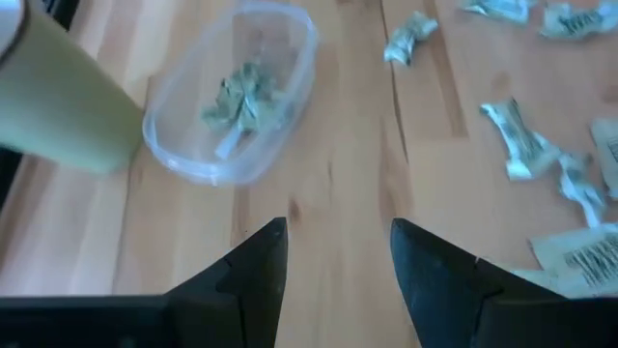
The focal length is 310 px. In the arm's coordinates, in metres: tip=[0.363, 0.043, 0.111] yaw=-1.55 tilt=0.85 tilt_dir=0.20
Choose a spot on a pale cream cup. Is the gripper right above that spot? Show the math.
Pale cream cup: pixel (58, 106)
Going straight down, the gripper lands at: (362, 280)
Gap right in the picture ≈ -0.185 m
Gap up in the picture ≈ 0.103 m
Picture right, in the arm's axes = (cos(yaw), sin(yaw)) = (cos(-1.55), sin(-1.55)) = (0.021, -1.000)
Picture up, in the arm's axes = (-sin(yaw), cos(yaw)) = (1.000, 0.021)
Move = gap right * picture right + gap up * picture up = -0.185 * (0.021, -1.000) + 0.103 * (1.000, 0.021) = (0.099, 0.187) m
Target = tip + move = (0.363, 0.043) + (0.099, 0.187) = (0.462, 0.230) m
Length of the move = sqrt(0.099^2 + 0.187^2) = 0.212 m
Lined up (within 0.02 m)? 0.212 >= 0.02, so no
